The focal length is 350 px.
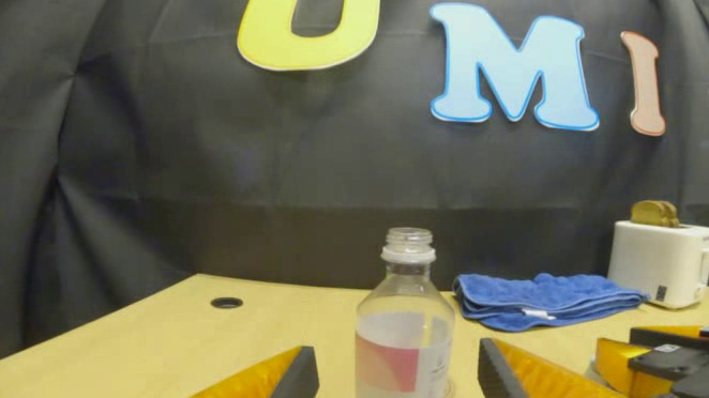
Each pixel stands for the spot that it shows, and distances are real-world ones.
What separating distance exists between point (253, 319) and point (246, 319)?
1.1 cm

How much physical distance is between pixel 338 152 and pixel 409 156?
0.133 m

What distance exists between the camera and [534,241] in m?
0.623

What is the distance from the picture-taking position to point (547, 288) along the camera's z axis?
1.783 ft

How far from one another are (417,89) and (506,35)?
25.6cm

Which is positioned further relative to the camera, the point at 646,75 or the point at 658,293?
the point at 646,75

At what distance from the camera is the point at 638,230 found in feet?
1.710

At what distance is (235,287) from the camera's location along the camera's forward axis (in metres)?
0.632

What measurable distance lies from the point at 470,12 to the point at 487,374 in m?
0.757

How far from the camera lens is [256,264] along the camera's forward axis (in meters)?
0.659

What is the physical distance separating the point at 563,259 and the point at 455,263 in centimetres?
25.0

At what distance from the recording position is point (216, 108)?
64.7 centimetres

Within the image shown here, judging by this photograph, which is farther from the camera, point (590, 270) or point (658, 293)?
point (590, 270)

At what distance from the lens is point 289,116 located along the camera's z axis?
639mm

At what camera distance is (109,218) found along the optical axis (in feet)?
2.200

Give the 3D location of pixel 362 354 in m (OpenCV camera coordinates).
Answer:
(0.003, 0.108, 0.190)

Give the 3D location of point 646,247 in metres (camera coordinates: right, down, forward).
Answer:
(0.580, 0.112, 0.494)

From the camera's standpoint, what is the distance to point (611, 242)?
615 mm

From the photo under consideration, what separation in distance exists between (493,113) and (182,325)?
27.24 inches

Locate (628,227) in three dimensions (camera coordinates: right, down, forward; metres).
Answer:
(0.578, 0.069, 0.555)

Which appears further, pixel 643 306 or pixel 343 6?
pixel 343 6
